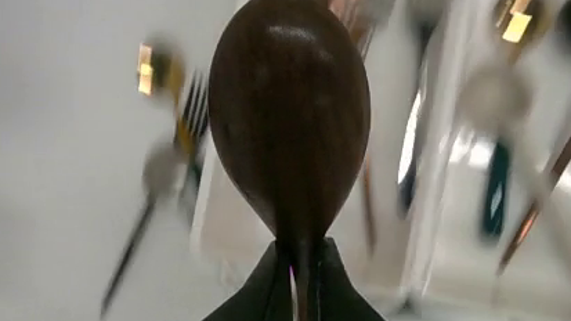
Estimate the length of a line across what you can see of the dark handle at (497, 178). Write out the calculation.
Actual span ≈ 6.5 cm
Opposite edges: (489, 236), (503, 145)
Apparent span = √((503 - 489)² + (236 - 145)²) = 92 px
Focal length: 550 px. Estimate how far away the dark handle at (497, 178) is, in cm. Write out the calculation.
Distance from the camera = focal length · actual span / apparent span = 550 · 6.5 / 92 = 38.9 cm
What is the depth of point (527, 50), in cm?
38.4
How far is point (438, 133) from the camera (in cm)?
30.7
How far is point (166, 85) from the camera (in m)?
0.453
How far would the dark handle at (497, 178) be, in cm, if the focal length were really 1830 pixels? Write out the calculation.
Distance from the camera = focal length · actual span / apparent span = 1830 · 6.5 / 92 = 129.3 cm
